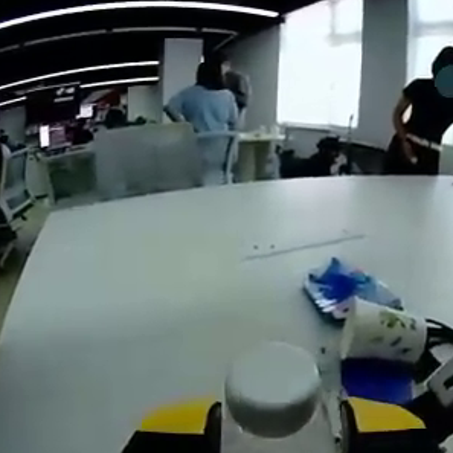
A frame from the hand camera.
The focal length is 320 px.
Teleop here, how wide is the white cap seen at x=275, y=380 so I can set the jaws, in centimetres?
3.0 centimetres.
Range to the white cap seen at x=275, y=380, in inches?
3.8 inches.
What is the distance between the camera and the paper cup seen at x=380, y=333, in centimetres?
30.1 centimetres.
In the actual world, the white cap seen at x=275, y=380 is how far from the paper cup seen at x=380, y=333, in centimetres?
23.1 centimetres.
